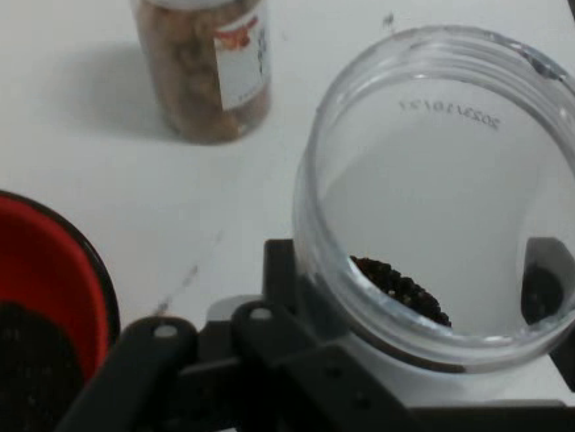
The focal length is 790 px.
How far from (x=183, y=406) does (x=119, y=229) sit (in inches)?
10.83

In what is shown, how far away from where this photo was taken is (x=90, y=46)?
45.9 centimetres

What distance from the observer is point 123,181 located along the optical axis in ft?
1.360

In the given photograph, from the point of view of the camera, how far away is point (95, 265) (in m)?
0.324

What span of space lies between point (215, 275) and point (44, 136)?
0.128 metres

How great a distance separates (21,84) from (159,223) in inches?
4.85

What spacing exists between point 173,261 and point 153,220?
1.02 inches

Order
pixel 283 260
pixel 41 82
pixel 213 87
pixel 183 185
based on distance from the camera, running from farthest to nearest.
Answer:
1. pixel 41 82
2. pixel 183 185
3. pixel 213 87
4. pixel 283 260

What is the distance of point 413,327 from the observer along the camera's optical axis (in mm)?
156

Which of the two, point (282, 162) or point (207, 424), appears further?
point (282, 162)

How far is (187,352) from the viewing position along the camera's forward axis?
13.7 cm

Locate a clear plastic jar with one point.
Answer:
(461,189)

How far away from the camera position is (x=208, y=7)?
13.20 inches

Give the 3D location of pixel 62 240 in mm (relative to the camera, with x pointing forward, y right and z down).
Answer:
(331, -93, 10)

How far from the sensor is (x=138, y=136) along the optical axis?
428 millimetres

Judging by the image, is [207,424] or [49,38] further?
[49,38]

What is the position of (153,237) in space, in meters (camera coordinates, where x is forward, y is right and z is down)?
(0.398, -0.067, 0.011)

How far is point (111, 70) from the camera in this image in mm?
450
